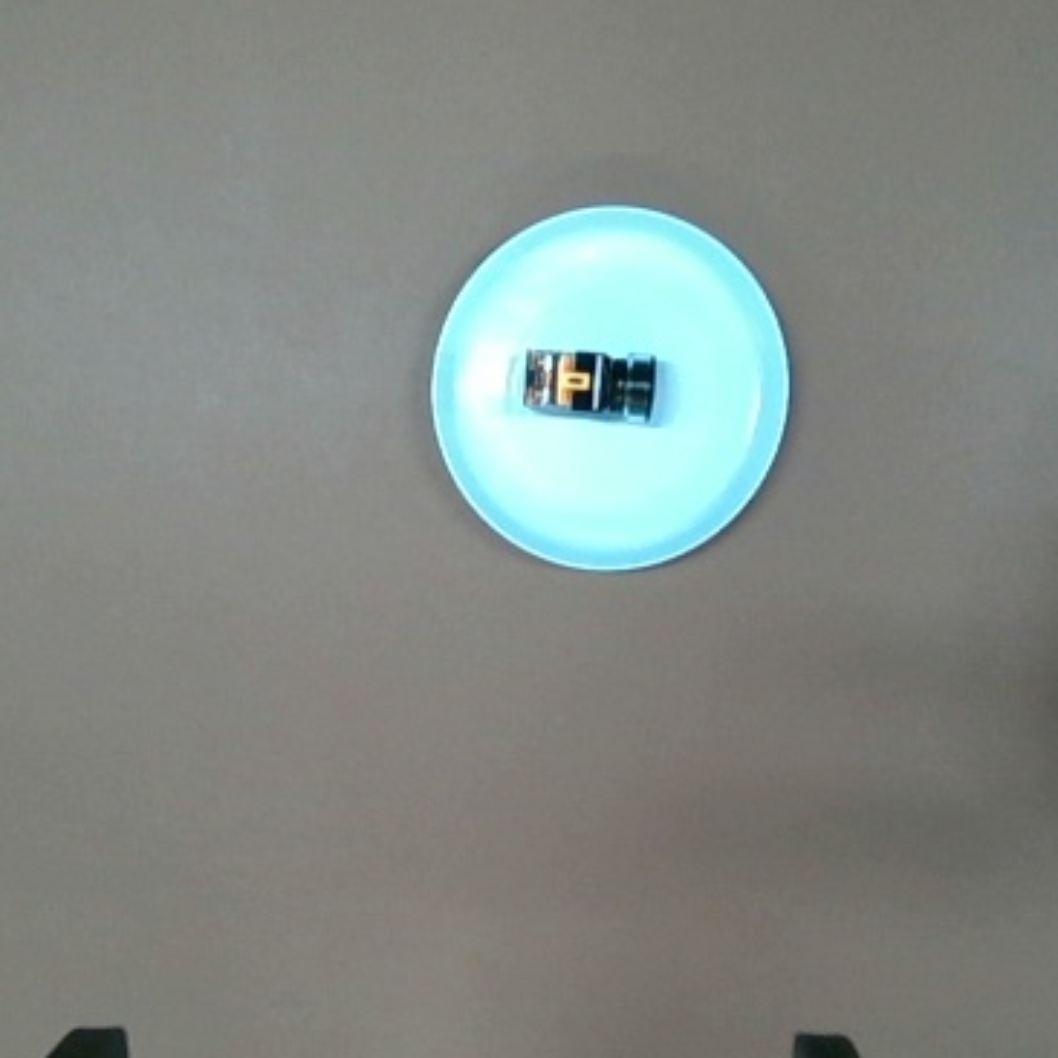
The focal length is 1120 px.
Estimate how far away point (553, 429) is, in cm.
59.9
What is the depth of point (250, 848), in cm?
65.7
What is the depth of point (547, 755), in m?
0.636
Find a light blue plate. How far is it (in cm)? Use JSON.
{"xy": [591, 492], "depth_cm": 60.4}
